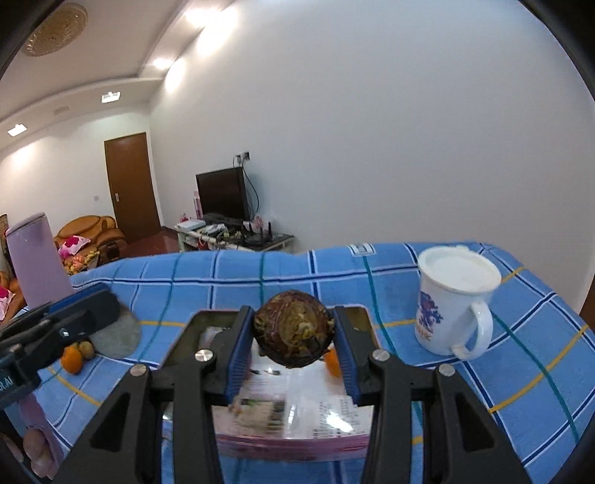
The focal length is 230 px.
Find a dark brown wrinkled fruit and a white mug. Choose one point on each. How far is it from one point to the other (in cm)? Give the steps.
Dark brown wrinkled fruit: at (291, 330), depth: about 10.0 cm
White mug: at (454, 302), depth: about 16.6 cm
Offset in the image plane: about 14.9 cm
Depth offset = 16.6 - 10.0 = 6.6 cm
Distance = sqrt(offset in the image plane^2 + depth offset^2) = sqrt(14.9^2 + 6.6^2) = 16.3 cm
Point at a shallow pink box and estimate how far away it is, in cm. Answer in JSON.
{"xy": [298, 432], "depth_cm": 14.7}
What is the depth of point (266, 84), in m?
1.313
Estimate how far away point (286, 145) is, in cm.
142.2
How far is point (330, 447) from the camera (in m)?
0.106
